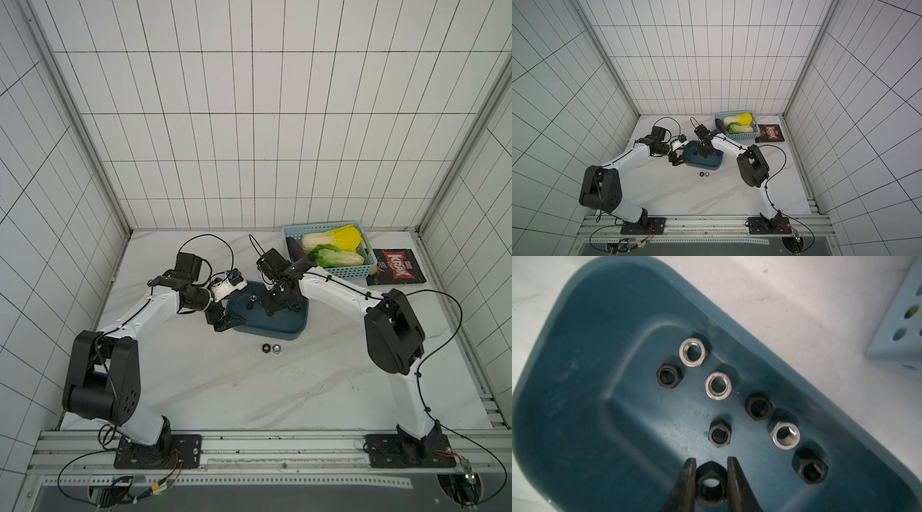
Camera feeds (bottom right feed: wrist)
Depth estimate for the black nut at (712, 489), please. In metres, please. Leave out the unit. 0.091
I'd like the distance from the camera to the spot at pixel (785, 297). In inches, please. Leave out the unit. 4.9
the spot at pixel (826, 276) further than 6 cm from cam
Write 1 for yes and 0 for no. 1
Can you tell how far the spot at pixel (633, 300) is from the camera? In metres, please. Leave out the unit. 0.105
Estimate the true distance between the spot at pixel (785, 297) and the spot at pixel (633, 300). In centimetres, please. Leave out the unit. 12.5
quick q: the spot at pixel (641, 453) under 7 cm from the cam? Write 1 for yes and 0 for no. 0
